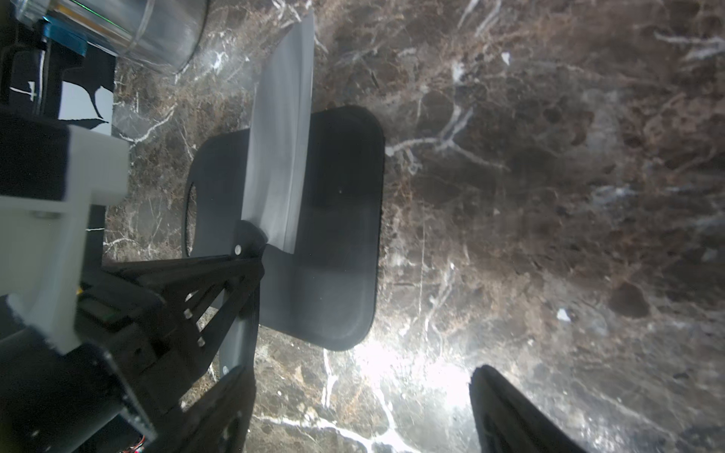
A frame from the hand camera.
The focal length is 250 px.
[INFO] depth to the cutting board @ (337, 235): 218 millimeters
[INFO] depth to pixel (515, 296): 157 millimeters
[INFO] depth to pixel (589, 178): 140 millimeters
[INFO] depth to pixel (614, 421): 135 millimeters
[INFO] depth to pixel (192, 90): 345 millimeters
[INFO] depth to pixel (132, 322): 116 millimeters
